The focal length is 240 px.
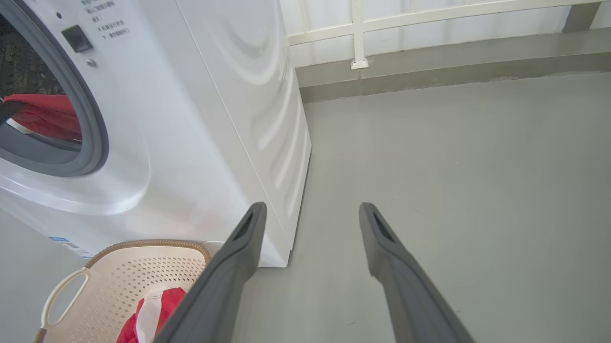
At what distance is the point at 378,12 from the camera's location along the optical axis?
98.3 centimetres

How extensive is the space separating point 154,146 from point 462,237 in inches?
23.26

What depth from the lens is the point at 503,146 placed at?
2.136 ft

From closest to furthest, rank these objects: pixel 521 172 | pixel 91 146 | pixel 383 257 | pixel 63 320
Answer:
pixel 383 257, pixel 91 146, pixel 63 320, pixel 521 172

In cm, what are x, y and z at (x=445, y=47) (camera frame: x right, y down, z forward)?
(63.6, -65.2, 103.1)

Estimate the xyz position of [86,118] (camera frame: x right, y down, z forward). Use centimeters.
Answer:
(-28.0, -9.3, 29.0)

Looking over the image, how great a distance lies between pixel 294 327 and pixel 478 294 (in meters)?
0.35

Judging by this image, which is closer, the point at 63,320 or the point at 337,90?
the point at 63,320

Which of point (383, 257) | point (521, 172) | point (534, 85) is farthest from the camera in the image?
point (534, 85)

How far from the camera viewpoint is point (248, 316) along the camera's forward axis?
1.566ft

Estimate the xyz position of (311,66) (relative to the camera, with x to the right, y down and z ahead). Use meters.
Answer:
(0.034, -0.637, 1.185)

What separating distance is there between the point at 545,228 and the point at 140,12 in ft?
2.43

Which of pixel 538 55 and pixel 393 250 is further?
pixel 538 55

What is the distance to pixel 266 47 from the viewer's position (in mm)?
441

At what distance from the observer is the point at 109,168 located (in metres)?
0.36

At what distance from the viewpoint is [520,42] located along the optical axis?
0.93 meters

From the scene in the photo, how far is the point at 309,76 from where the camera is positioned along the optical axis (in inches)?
43.04

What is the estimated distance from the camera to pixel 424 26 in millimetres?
1039

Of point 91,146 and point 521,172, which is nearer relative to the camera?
point 91,146

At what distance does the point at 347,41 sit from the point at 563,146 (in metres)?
0.90

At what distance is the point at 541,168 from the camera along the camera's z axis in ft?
1.89

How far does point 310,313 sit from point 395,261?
44.3 cm

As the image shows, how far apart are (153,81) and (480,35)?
4.538ft
